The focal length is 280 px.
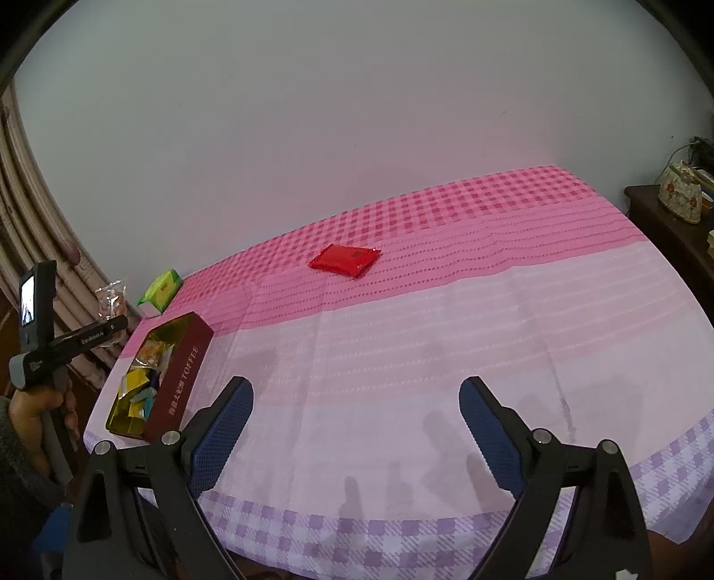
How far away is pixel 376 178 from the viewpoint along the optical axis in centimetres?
50.8

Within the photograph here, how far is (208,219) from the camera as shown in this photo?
603mm

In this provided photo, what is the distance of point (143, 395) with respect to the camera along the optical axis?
0.330 meters

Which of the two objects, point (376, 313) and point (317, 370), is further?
point (376, 313)

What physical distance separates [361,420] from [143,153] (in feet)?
2.509

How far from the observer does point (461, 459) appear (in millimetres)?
171

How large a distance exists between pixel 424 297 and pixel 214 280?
20.30 inches

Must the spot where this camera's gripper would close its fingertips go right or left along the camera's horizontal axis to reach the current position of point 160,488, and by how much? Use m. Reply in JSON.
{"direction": "left", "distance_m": 0.050}

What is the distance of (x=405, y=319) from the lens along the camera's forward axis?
29.3 centimetres

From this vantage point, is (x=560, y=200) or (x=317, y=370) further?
(x=560, y=200)

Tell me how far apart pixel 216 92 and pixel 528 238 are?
2.038ft

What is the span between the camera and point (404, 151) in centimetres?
46.4

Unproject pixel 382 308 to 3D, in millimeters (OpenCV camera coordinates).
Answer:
(31, 6, 319)

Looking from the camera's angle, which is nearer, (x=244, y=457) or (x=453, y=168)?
(x=244, y=457)

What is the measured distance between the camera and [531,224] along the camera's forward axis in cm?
31.8

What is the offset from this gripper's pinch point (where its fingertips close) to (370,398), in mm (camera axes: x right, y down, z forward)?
(12, 51, 112)

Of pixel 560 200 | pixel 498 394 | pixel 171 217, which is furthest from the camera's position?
pixel 171 217

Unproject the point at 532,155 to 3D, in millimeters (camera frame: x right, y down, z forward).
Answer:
(360, -299, 414)

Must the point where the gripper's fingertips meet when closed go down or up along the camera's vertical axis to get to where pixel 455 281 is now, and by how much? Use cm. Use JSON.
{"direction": "up", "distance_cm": 6.1}

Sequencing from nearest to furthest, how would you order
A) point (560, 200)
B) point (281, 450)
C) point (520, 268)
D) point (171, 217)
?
point (281, 450), point (520, 268), point (560, 200), point (171, 217)

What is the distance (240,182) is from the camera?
53.1 centimetres

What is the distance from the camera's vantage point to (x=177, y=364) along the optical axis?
339 millimetres

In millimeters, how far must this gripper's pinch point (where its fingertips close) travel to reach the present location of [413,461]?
112

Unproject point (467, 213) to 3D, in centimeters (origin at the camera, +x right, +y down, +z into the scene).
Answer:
(17.7, -14.1, 39.2)

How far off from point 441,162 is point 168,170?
632 mm

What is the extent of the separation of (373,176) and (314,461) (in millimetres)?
495

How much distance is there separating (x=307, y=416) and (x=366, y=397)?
0.063 meters
